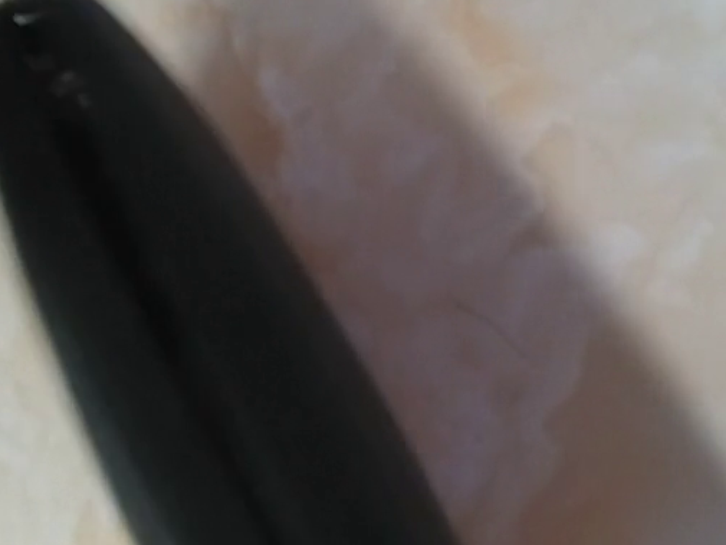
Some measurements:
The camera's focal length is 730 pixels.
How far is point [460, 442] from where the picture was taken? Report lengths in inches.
about 4.8 inches
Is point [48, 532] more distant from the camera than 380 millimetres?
no
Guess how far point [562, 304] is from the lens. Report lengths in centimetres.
about 12.1 centimetres
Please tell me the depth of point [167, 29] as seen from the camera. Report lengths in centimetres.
about 17.3 centimetres
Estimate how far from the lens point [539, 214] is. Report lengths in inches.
about 4.9 inches
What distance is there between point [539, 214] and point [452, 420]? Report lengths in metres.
about 0.039 metres
